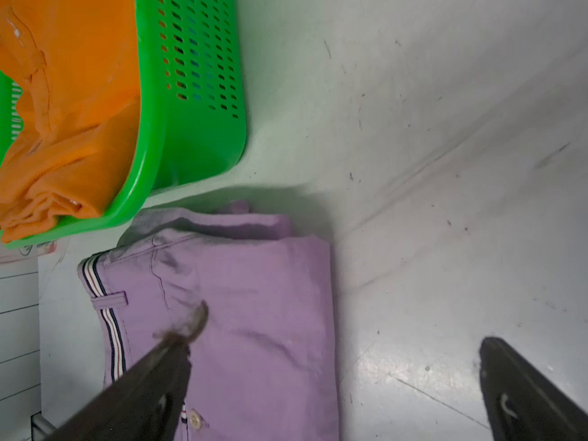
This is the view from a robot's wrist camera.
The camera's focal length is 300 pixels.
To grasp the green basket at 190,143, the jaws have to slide left.
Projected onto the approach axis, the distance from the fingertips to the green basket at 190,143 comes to 0.131 m.
